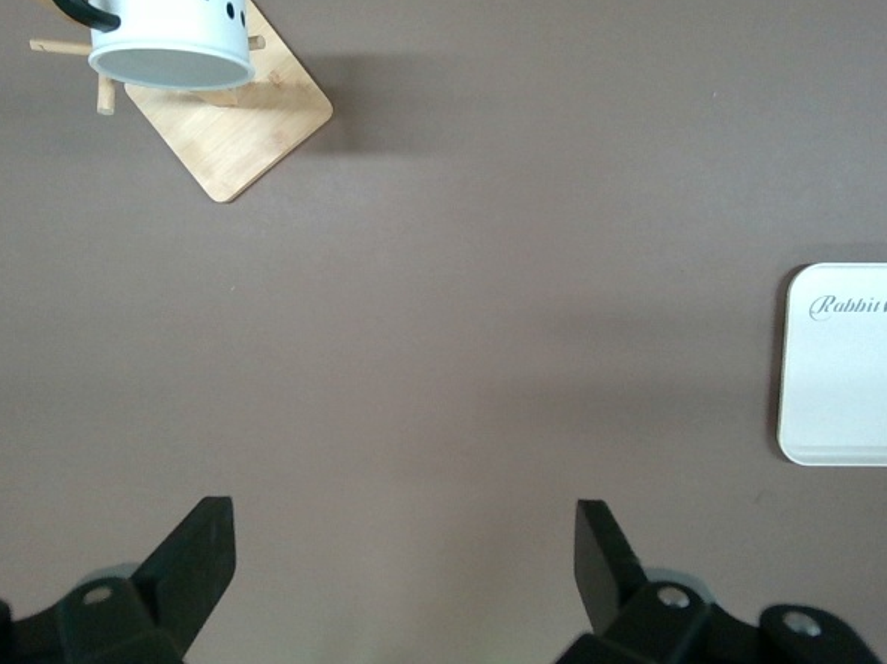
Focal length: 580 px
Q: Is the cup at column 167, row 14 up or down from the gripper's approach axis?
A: up
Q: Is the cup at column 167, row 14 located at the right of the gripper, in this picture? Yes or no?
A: no
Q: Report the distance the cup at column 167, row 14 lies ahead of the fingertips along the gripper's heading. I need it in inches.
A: 6.6
